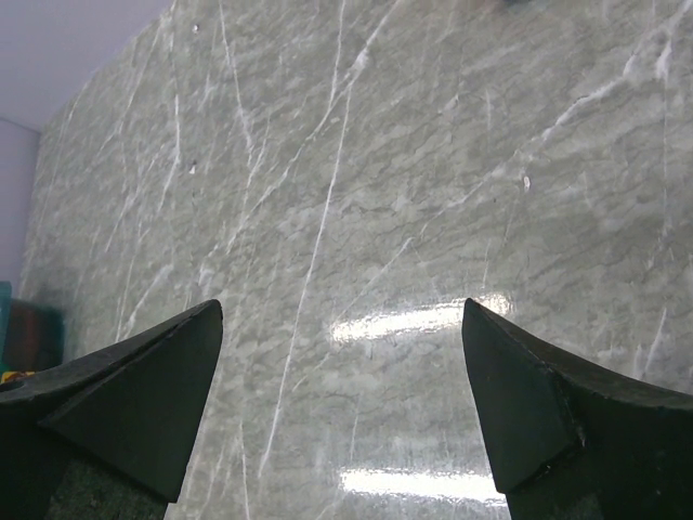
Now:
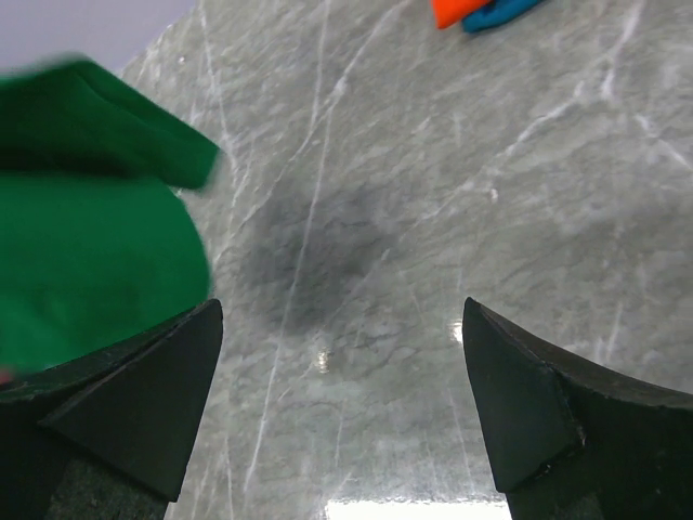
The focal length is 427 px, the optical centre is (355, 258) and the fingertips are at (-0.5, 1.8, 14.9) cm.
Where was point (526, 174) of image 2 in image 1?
[564, 162]
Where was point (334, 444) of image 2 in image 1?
[349, 437]
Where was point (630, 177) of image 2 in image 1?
[684, 167]
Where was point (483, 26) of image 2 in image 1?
out of view
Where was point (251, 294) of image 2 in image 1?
[266, 278]
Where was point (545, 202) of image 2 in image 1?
[584, 193]
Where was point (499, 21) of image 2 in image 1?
out of view
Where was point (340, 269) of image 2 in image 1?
[358, 257]
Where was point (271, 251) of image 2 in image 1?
[286, 235]
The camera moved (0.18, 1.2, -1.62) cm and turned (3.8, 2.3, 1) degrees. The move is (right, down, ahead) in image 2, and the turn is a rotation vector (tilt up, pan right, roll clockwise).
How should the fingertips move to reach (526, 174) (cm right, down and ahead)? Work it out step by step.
In image 1: (564, 162)
Lens distortion: small
Without the rotation = (564, 162) rotated by (-3.8, -2.3, -1) degrees = (539, 189)
Shift in y = 189 − 174 = 15 px
Pixels from centre = 189 − 258 = -69 px
Depth = (focal length × move down − pixels from centre × move ahead) ÷ shift = (427 × 1.2 − (-69) × (-1.62)) ÷ 15 = (512.4 − 111.78) ÷ 15 = 400.62 ÷ 15 = 26.7 cm
Right of the camera = (x − centre x) × depth ÷ focal length = (526 − 355) × 26.7 ÷ 427 = 10.7 cm
Down from the camera = (y − centre y) × depth ÷ focal length = (174 − 258) × 26.7 ÷ 427 = -5.3 cm
From the fingertips = (right, down, depth) − fingertips = (10.7, -5.3, 26.7) − (-0.5, 1.8, 14.9) = (11.2, -7.1, 11.8) cm
Between the fingers? no
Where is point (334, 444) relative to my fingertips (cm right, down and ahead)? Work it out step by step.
In image 1: (349, 437)
Lens distortion: small
Without the rotation = (349, 437) rotated by (-3.8, -2.3, -1) degrees = (335, 472)
Shift in y = 472 − 444 = 28 px
Pixels from centre = 472 − 258 = 214 px
Depth = (focal length × move down − pixels from centre × move ahead) ÷ shift = (427 × 1.2 − 214 × (-1.62)) ÷ 28 = (512.4 − (-346.68)) ÷ 28 = 859.08 ÷ 28 = 30.7 cm
Right of the camera ≈ -1.6 cm
Down from the camera ≈ 13.5 cm
From the fingertips = (right, down, depth) − fingertips = (-1.6, 13.5, 30.7) − (-0.5, 1.8, 14.9) = (-1.1, 11.7, 15.8) cm
Between the fingers? no
